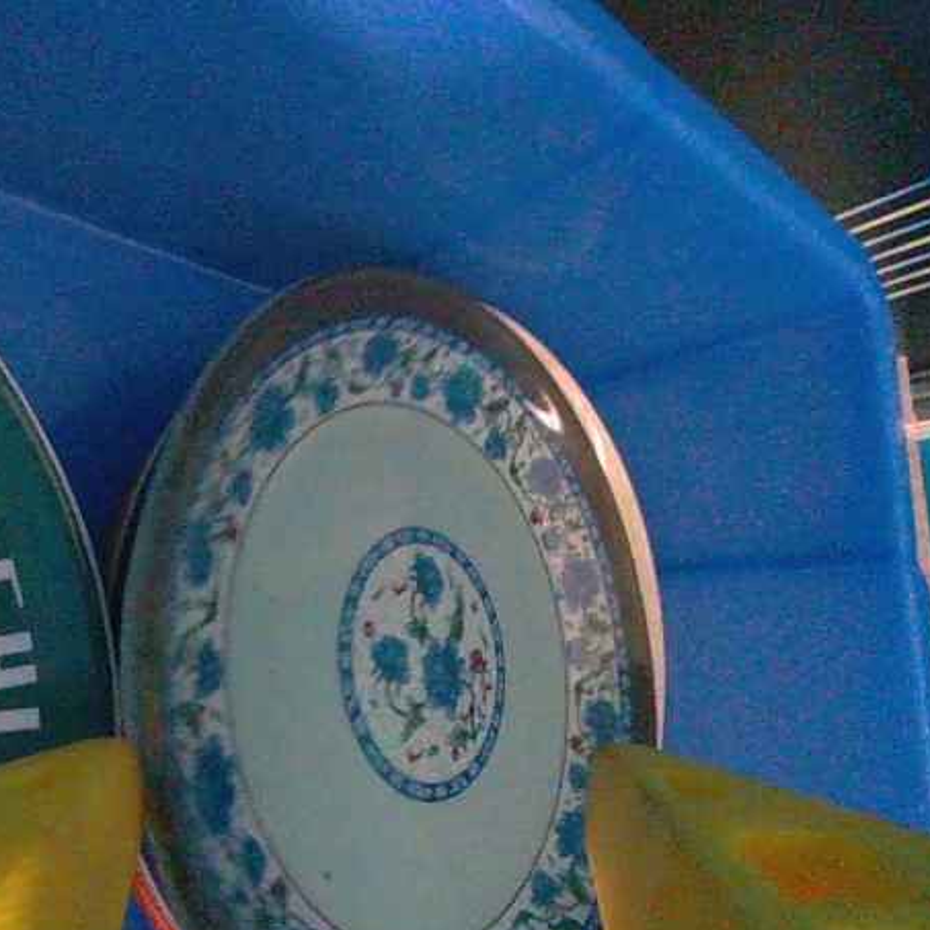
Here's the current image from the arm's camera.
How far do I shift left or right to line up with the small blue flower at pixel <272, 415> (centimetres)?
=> Left: 1.7 cm
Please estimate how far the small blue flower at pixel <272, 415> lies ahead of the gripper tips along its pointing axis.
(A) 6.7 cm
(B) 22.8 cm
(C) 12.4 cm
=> (A)
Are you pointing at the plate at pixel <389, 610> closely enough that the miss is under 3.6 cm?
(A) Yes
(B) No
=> (A)
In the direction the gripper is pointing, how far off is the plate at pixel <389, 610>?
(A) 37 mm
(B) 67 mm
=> (B)
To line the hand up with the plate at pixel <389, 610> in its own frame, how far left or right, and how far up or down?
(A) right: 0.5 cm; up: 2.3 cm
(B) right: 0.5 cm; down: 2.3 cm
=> (B)
